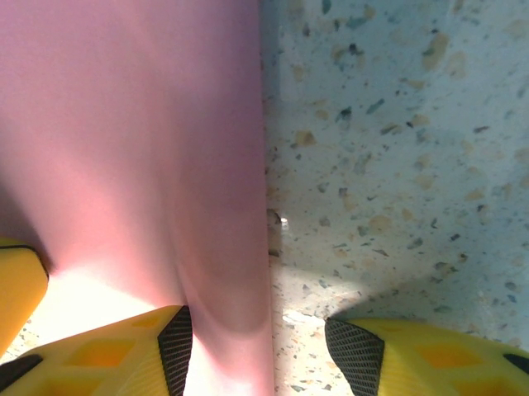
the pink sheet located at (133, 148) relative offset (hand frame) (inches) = 1.2 left; 2.0 up; 0.1 forward
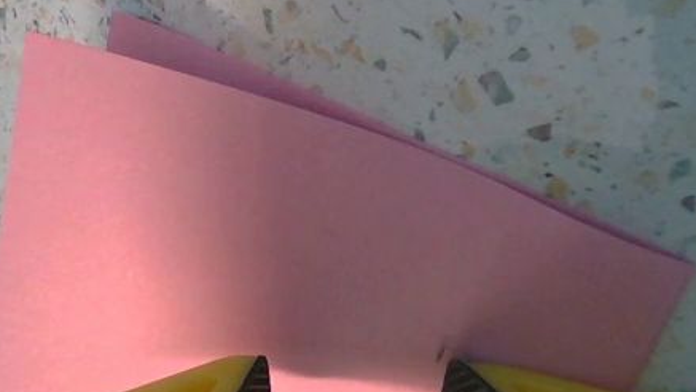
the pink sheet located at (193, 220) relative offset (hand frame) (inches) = 1.2 left; 0.6 up; 0.8 forward
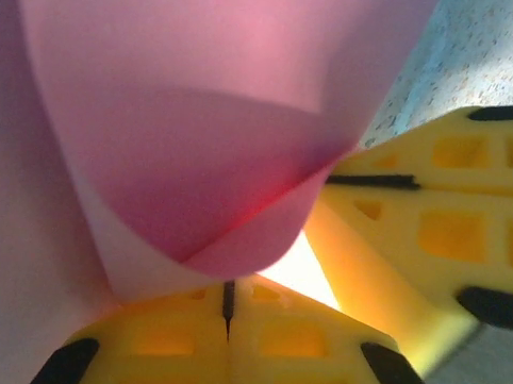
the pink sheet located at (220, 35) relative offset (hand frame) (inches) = 0.1 left; 2.4 up; 0.4 back
